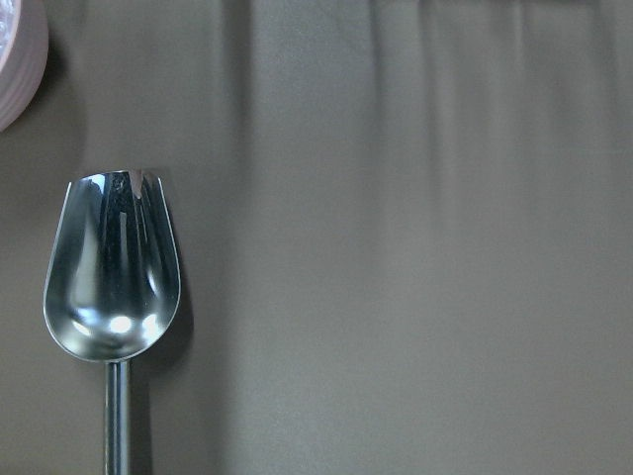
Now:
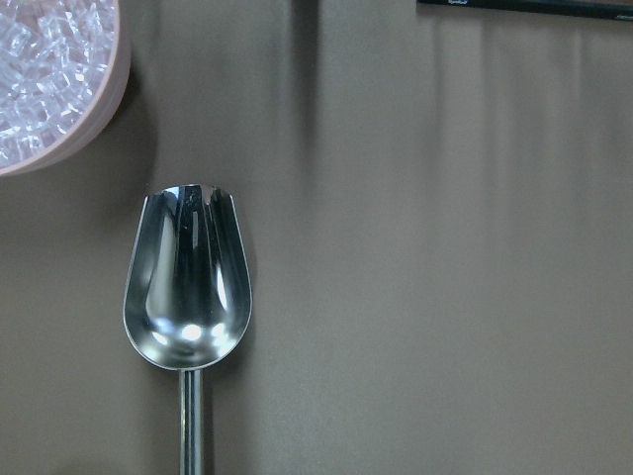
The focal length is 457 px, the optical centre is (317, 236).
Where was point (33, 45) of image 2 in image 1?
out of view
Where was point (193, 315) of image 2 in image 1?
[123, 306]
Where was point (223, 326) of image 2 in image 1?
[154, 317]
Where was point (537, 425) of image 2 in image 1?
[497, 412]
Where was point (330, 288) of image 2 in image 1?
[271, 274]
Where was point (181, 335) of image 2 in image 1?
[108, 328]
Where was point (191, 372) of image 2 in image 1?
[116, 364]
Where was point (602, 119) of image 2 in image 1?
[549, 89]
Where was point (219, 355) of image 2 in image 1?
[146, 346]
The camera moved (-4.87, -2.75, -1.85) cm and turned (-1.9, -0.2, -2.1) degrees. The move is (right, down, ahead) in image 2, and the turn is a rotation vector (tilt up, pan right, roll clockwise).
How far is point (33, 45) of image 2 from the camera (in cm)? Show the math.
Match in image 1: out of view, so can't triangulate
Depth by eye ≈ 34.3 cm
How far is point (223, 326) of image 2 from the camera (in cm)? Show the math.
Match in image 1: (154, 317)
Lens distortion: small
Without the rotation = (154, 317) rotated by (1.9, 0.2, 2.1) degrees = (154, 295)
Parallax in x = 154 - 223 = -69 px
Pixels from centre = 154 - 317 = -163 px
Depth = (focal length * move right - pixels from centre * move ahead) / parallax = (457 * (-4.87) - (-163) * (-1.85)) / (-69) = (-2225.59 - 301.55) / (-69) = -2527.14 / (-69) = 36.6 cm
